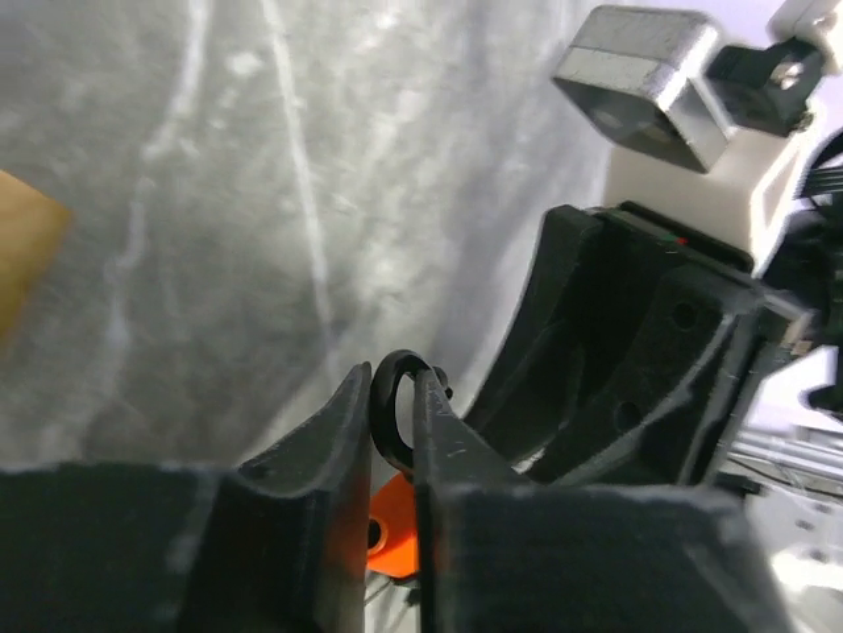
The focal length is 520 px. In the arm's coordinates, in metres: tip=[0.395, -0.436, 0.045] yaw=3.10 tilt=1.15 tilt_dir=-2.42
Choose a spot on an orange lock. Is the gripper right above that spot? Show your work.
Orange lock: pixel (393, 540)
Where the gripper would land: (331, 366)
Offset right in the picture ≈ -0.004 m
Offset up in the picture ≈ -0.048 m
Picture right, in the arm's axes = (cos(yaw), sin(yaw)) = (cos(3.10), sin(3.10)) = (-0.999, 0.042)
Picture up, in the arm's axes = (-sin(yaw), cos(yaw)) = (-0.042, -0.999)
Move = offset right * picture right + offset up * picture up = -0.004 * (-0.999, 0.042) + (-0.048) * (-0.042, -0.999) = (0.006, 0.048) m
Goal = tip + move = (0.395, -0.436) + (0.006, 0.048) = (0.401, -0.388) m
Length of the move = sqrt(0.006^2 + 0.048^2) = 0.048 m
Lined up (within 0.02 m)? 0.048 >= 0.02, so no
